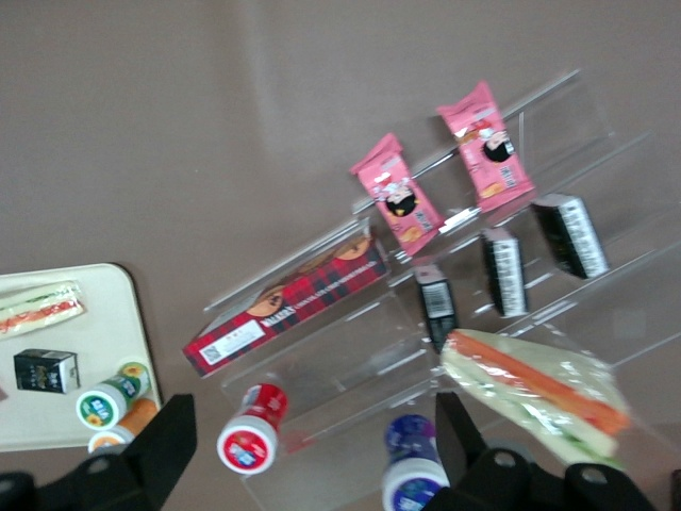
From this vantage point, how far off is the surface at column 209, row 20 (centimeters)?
About 47.6 cm
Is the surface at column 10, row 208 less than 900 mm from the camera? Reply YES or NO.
YES
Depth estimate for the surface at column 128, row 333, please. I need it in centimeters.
About 56.5 cm
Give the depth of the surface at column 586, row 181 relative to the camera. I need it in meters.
About 0.478 m
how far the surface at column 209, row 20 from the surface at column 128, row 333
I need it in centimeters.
About 41.8 cm
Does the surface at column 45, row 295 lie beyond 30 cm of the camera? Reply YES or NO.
YES
